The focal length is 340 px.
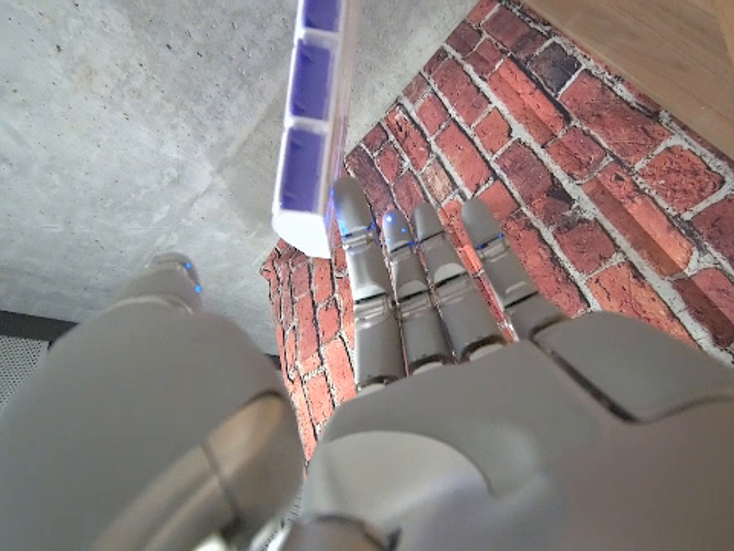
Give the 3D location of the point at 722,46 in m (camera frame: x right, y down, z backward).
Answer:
(0.346, -0.204, -0.320)

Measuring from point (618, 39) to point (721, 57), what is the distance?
0.165 m

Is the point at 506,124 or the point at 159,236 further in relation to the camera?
the point at 159,236

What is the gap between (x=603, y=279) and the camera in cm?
45.0

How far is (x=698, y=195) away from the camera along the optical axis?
16.28 inches

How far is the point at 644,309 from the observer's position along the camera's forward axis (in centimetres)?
41.1

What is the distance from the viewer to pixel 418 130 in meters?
0.795

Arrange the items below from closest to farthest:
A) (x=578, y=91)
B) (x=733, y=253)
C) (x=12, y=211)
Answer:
(x=733, y=253) < (x=578, y=91) < (x=12, y=211)

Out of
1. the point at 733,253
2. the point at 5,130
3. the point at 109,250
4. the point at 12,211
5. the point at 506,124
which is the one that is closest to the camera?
the point at 733,253

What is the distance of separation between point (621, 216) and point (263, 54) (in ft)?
2.508

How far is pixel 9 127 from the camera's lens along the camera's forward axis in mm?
750

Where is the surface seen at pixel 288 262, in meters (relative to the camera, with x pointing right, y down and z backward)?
(-0.214, -0.032, -0.947)

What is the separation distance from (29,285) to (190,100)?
2.382 feet

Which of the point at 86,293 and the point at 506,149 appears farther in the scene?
the point at 86,293

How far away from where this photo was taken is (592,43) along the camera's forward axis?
52.8 centimetres

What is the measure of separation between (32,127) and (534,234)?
3.351 feet

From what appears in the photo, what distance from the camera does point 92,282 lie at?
1084 millimetres

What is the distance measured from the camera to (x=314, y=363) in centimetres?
72.9

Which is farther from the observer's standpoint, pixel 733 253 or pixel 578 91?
pixel 578 91

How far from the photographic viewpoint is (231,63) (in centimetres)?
77.7

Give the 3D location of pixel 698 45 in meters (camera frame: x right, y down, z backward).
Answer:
(0.347, -0.221, -0.345)

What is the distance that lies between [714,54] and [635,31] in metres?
0.116
